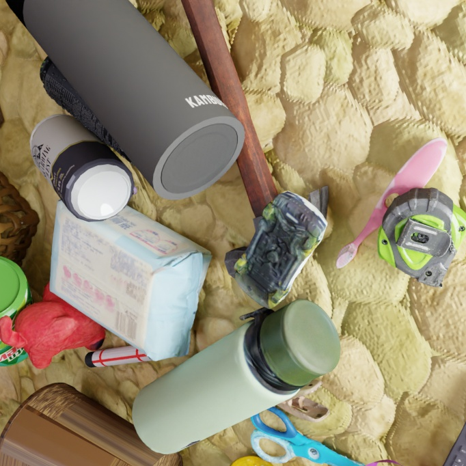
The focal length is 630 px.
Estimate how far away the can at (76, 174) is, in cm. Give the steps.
Opposite edges: (36, 126), (120, 210)
Physical size parallel to the image plane ≈ 11.4 cm
Size in pixels = √((120 − 36)² + (210 − 126)²) = 119 px
Distance = focal length × physical size ÷ size in pixels = 630 × 11.4 ÷ 119 = 60.4 cm
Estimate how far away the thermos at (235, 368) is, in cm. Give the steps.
Opposite edges: (140, 440), (330, 319)
Physical size parallel to the image plane ≈ 20.7 cm
Size in pixels = √((330 − 140)² + (440 − 319)²) = 225 px
Distance = focal length × physical size ÷ size in pixels = 630 × 20.7 ÷ 225 = 58.0 cm
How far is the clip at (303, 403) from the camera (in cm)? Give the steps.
Opposite edges: (277, 404), (321, 385)
Physical size parallel to the image plane ≈ 4.4 cm
Size in pixels = √((321 − 277)² + (404 − 385)²) = 48 px
Distance = focal length × physical size ÷ size in pixels = 630 × 4.4 ÷ 48 = 57.8 cm
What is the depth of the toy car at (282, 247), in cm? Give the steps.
Opposite edges: (328, 187), (243, 291)
Physical size parallel to the image plane ≈ 10.6 cm
Size in pixels = √((328 − 243)² + (291 − 187)²) = 134 px
Distance = focal length × physical size ÷ size in pixels = 630 × 10.6 ÷ 134 = 49.8 cm
